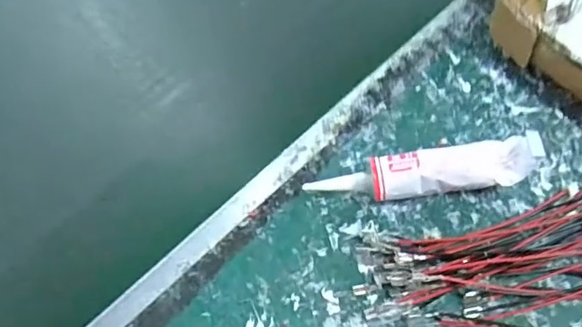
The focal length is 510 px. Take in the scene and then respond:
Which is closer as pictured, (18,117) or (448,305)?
(448,305)

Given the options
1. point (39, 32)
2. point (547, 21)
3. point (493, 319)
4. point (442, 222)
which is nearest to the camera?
point (493, 319)

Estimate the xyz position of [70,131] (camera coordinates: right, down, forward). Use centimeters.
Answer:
(-32.4, -4.3, 87.7)

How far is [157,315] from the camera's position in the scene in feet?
1.007

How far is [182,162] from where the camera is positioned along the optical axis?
866mm

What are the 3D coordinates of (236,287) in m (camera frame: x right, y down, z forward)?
(-0.030, 0.072, 0.300)

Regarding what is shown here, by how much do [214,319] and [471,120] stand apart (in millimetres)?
192

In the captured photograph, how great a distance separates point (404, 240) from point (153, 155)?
653mm

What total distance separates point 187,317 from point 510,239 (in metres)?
0.188

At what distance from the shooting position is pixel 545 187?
11.10 inches

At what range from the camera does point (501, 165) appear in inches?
11.04

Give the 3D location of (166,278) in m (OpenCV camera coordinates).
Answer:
(-0.070, 0.068, 0.315)

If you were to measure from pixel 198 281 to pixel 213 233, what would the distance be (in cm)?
3.0

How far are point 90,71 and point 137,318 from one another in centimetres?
59.3

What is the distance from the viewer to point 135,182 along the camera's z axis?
2.913ft

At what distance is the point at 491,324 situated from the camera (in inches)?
10.19

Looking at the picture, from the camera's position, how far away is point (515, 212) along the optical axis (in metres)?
0.279

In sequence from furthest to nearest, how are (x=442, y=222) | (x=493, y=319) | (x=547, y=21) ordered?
(x=547, y=21), (x=442, y=222), (x=493, y=319)

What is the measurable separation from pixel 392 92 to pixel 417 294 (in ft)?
0.429

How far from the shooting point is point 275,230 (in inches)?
12.14

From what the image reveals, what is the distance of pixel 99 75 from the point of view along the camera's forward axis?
2.755 ft

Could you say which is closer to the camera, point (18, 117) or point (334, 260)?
point (334, 260)

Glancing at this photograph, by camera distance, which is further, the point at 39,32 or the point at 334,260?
the point at 39,32
